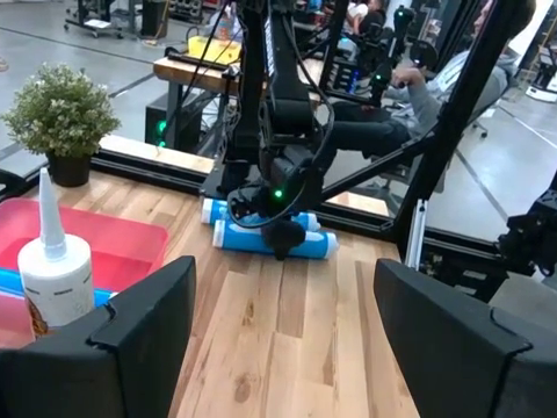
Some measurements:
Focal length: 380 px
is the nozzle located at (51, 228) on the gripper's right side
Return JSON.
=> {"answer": false}
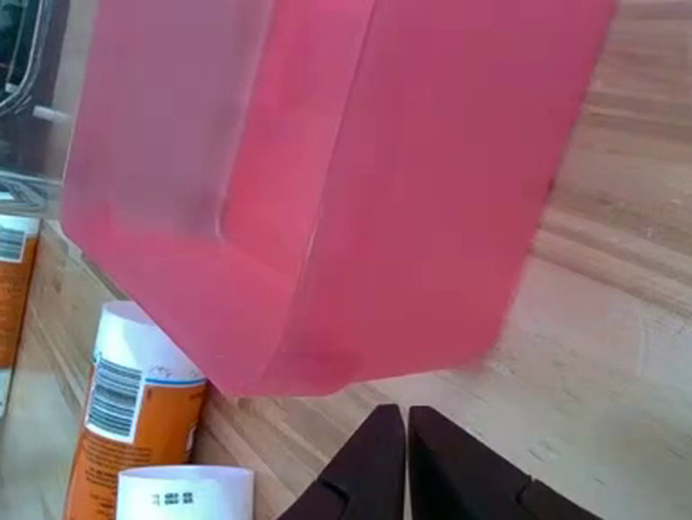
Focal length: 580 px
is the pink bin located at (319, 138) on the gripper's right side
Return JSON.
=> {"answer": false}
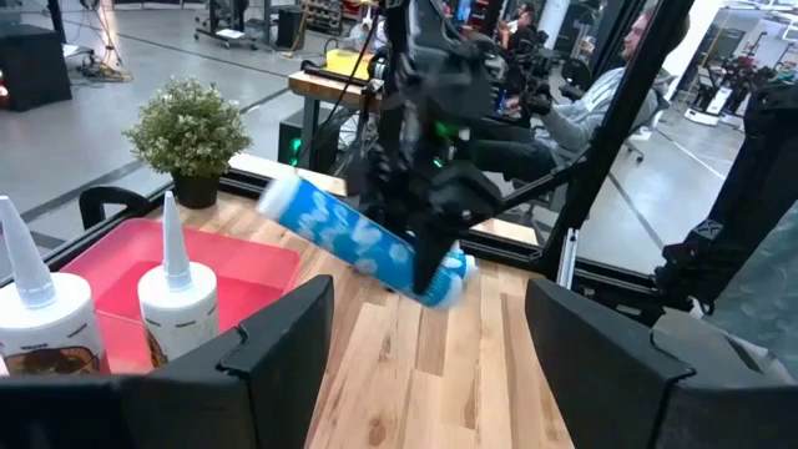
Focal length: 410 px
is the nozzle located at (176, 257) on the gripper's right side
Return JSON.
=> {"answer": false}
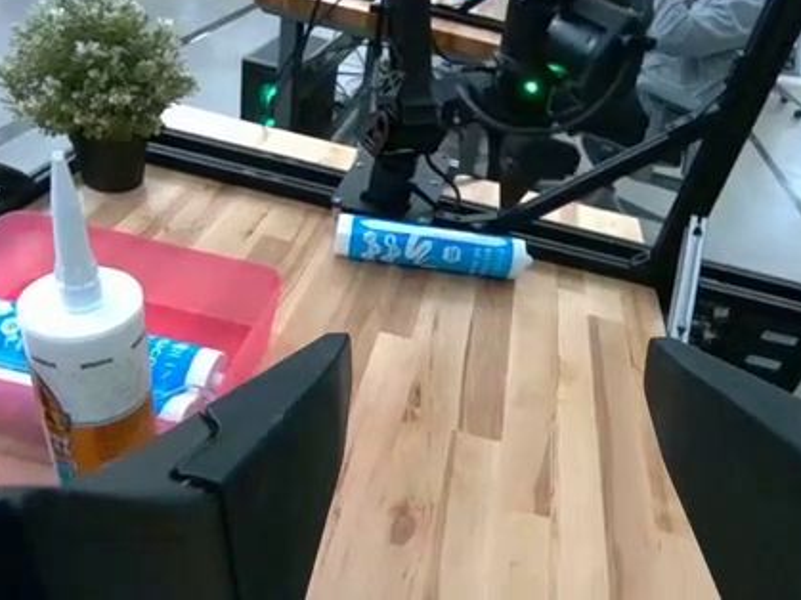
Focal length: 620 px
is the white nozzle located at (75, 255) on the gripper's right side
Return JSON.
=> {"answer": false}
